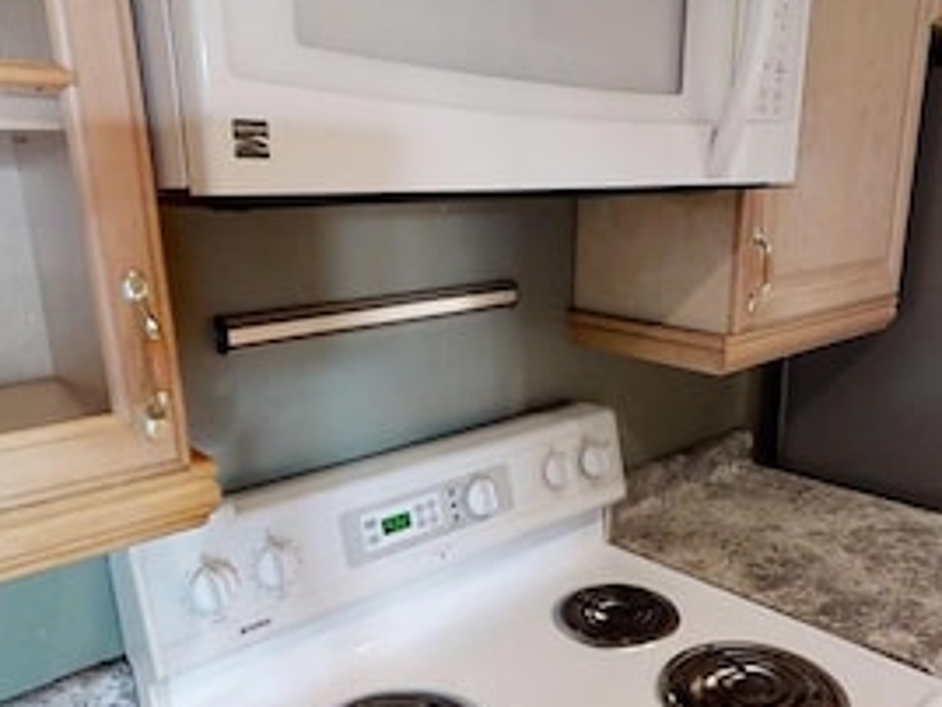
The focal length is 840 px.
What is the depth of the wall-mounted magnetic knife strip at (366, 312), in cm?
102.1
